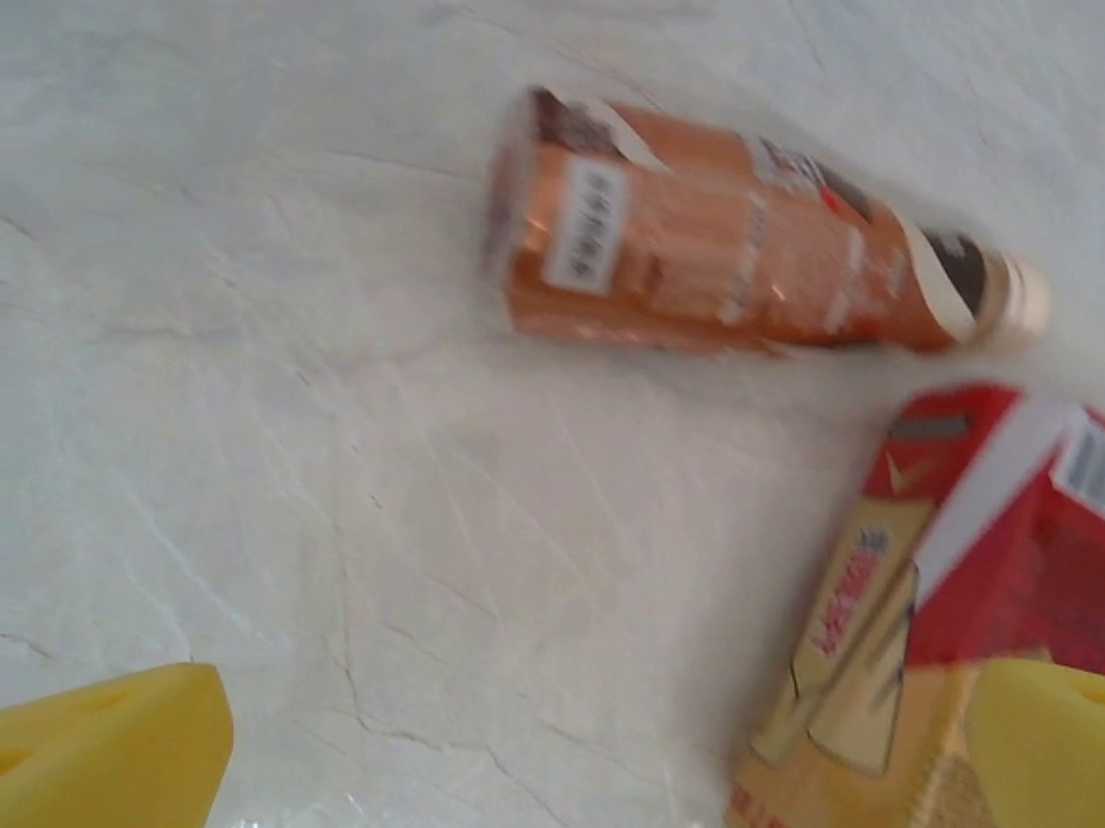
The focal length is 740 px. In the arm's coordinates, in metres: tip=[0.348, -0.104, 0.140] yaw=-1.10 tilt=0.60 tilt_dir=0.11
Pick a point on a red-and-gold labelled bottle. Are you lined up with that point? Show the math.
Red-and-gold labelled bottle: pixel (960, 608)
Spot straight below the gripper: (497, 587)
Gap right in the image ≈ 0.102 m
Gap up in the image ≈ -0.001 m
Image right, in the arm's axes = (cos(yaw), sin(yaw)) = (cos(-1.10), sin(-1.10)) = (0.454, -0.891)
Image up, in the arm's axes = (-sin(yaw), cos(yaw)) = (0.891, 0.454)
Move = gap right × image right + gap up × image up = 0.102 × (0.454, -0.891) + (-0.001) × (0.891, 0.454) = (0.045, -0.091) m
New position = tip + move = (0.348, -0.104) + (0.045, -0.091) = (0.393, -0.195) m
Length of the move = √(0.045² + (-0.091)²) = 0.102 m
Lined up (within 0.02 m)? 0.102 ≥ 0.02, so no
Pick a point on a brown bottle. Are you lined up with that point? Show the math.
Brown bottle: pixel (755, 251)
Spot straight below the gripper: (497, 587)
Gap right in the image ≈ 0.052 m
Gap up in the image ≈ 0.081 m
Image right, in the arm's axes = (cos(yaw), sin(yaw)) = (cos(-1.10), sin(-1.10)) = (0.454, -0.891)
Image up, in the arm's axes = (-sin(yaw), cos(yaw)) = (0.891, 0.454)
Move = gap right × image right + gap up × image up = 0.052 × (0.454, -0.891) + 0.081 × (0.891, 0.454) = (0.096, -0.010) m
New position = tip + move = (0.348, -0.104) + (0.096, -0.010) = (0.444, -0.114) m
Length of the move = √(0.096² + (-0.010)²) = 0.097 m
Lined up (within 0.02 m)? 0.097 ≥ 0.02, so no
